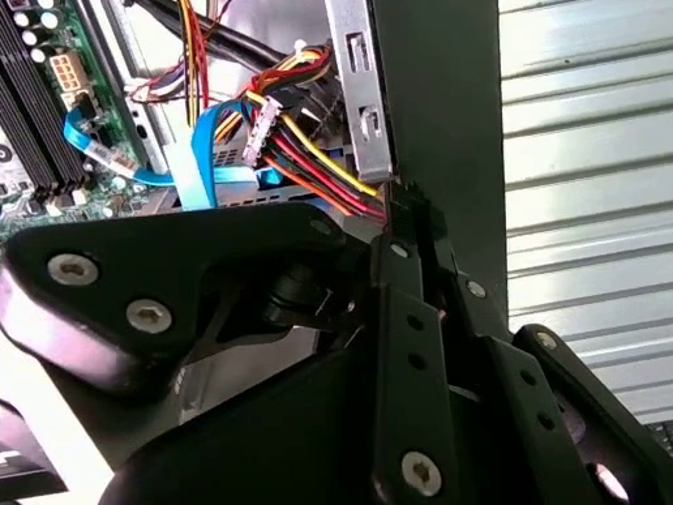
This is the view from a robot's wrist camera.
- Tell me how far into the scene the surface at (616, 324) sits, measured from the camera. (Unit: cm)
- About 44.2 centimetres
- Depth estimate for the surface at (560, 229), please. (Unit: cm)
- About 39.2 centimetres
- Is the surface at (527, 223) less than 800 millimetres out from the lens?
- Yep
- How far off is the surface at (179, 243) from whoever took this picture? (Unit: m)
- About 0.091 metres
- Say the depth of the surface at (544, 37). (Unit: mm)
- About 315 millimetres
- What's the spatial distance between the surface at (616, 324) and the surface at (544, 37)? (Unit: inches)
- About 10.4 inches
